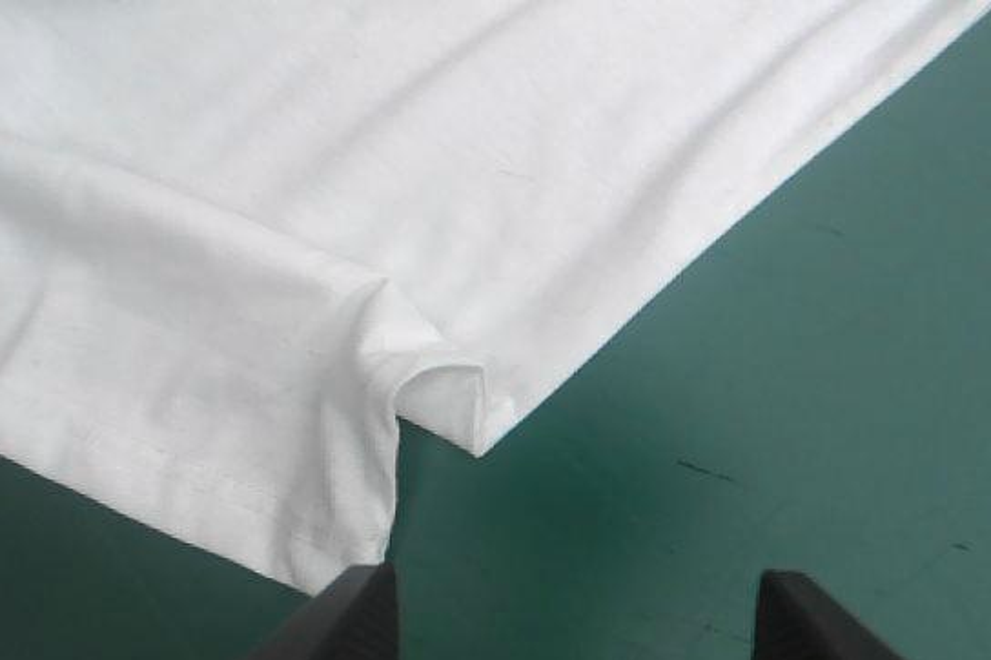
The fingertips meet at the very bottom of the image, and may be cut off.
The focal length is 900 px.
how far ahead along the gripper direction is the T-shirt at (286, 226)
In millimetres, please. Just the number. 158
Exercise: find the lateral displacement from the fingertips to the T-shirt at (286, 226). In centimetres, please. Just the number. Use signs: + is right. -8.3
